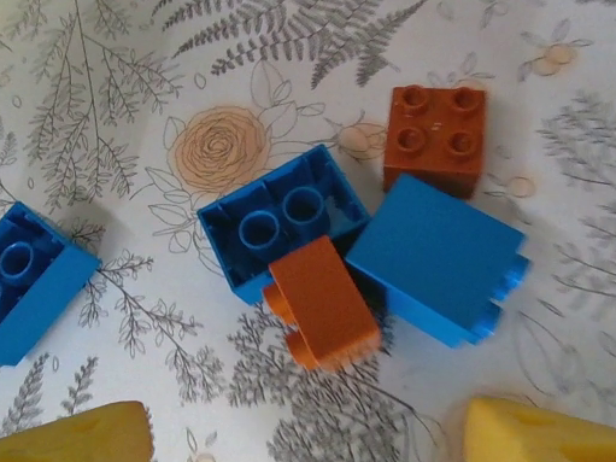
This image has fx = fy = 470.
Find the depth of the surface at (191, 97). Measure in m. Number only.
0.202
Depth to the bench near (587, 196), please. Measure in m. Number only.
0.159
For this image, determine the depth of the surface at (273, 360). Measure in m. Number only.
0.156
